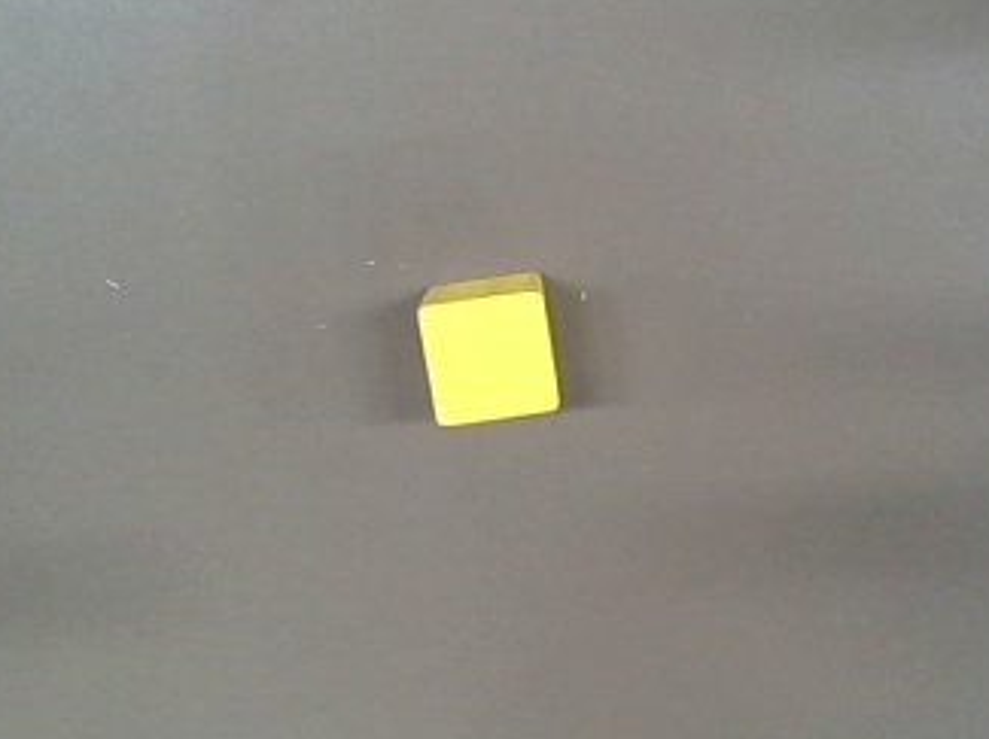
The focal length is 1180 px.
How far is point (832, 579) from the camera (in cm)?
54.0
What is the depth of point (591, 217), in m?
0.497
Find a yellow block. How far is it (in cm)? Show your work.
Location: (488, 329)
Opposite edges: (477, 282), (498, 418)
Span in the image = √((498 − 477)² + (418 − 282)²) = 138 px
Physical span ≈ 5.4 cm
Distance from the camera = focal length × physical span / span in the image = 1180 × 5.4 / 138 = 46.2 cm
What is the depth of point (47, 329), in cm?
50.4
